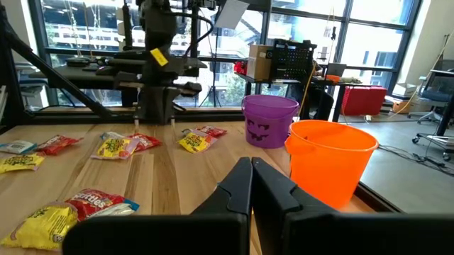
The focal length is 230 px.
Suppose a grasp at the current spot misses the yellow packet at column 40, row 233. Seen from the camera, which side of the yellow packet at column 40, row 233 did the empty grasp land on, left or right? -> right
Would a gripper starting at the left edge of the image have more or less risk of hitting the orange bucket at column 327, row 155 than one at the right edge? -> less
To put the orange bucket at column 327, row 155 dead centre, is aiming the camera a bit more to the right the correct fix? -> yes
